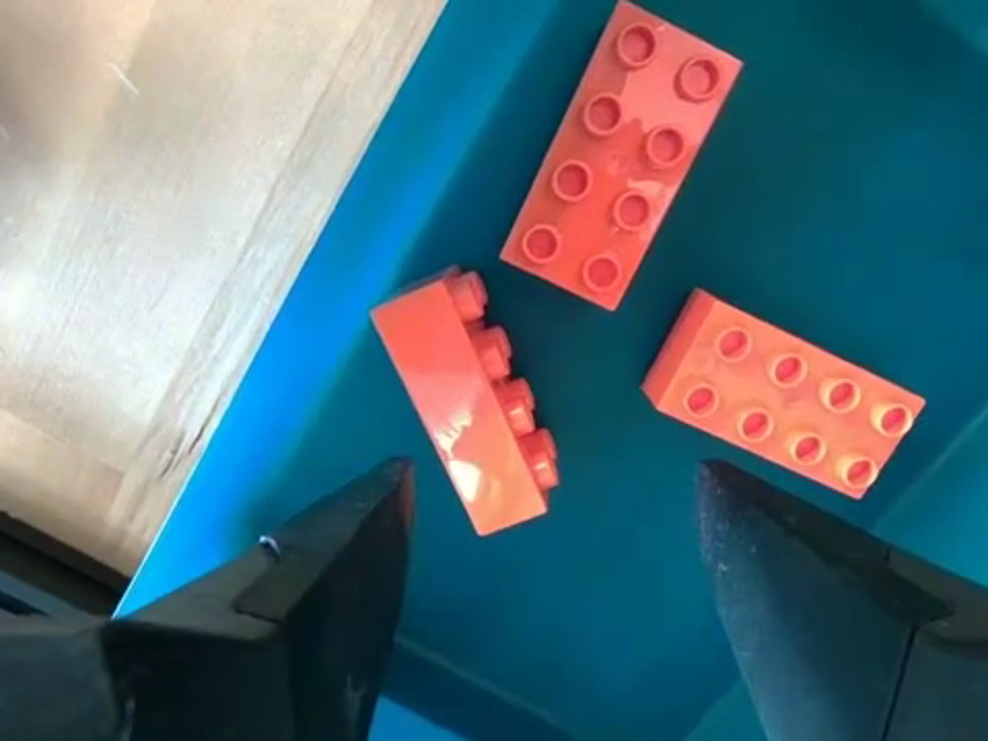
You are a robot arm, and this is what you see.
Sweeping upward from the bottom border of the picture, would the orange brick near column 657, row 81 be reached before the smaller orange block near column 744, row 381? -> no
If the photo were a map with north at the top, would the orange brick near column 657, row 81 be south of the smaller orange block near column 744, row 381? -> no
